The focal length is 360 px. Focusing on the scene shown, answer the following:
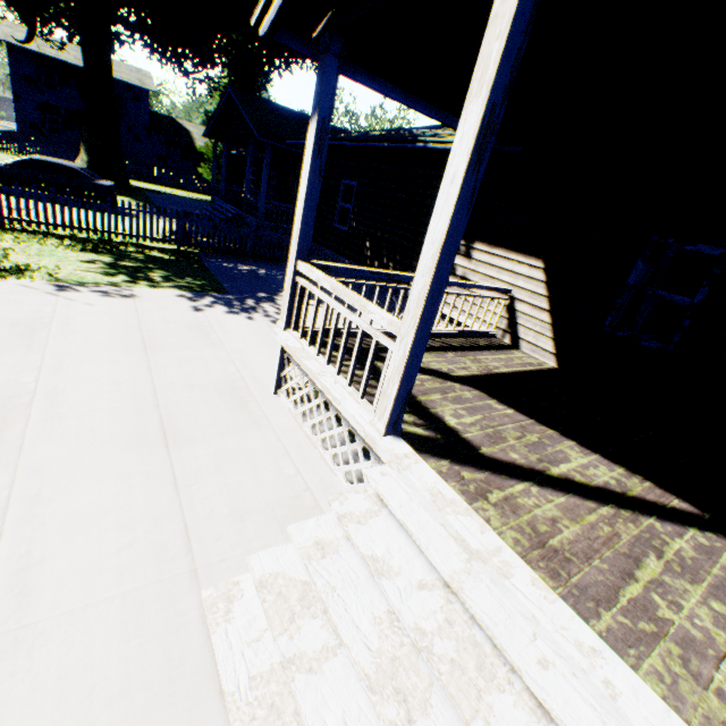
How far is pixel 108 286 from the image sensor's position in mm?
8070

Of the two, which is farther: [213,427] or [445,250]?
[213,427]

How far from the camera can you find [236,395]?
535 centimetres

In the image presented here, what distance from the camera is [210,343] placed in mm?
6707

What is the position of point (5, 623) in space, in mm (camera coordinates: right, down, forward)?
(-2305, 1677, 2338)

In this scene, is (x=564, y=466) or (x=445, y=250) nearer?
(x=445, y=250)

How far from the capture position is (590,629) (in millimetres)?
2082

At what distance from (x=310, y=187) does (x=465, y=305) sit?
5315 mm

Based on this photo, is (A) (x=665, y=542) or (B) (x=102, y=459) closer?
(A) (x=665, y=542)

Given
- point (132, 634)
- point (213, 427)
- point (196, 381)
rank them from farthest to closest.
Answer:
point (196, 381), point (213, 427), point (132, 634)

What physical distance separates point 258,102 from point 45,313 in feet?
56.8

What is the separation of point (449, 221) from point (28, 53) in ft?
156

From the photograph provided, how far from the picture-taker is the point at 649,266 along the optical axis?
1058 centimetres

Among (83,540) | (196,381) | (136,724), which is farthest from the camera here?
(196,381)

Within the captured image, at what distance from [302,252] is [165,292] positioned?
5.44 m

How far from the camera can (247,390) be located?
5.53m

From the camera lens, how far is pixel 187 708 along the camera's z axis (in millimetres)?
2178

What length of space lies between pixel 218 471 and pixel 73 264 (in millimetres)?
8148

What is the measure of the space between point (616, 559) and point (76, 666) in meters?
3.73

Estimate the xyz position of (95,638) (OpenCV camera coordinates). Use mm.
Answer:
(-1751, 1803, 2379)

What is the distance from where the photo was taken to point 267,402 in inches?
212

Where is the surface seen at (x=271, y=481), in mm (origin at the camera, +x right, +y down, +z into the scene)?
(-1001, 1299, 3979)

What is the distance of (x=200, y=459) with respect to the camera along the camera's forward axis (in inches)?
158
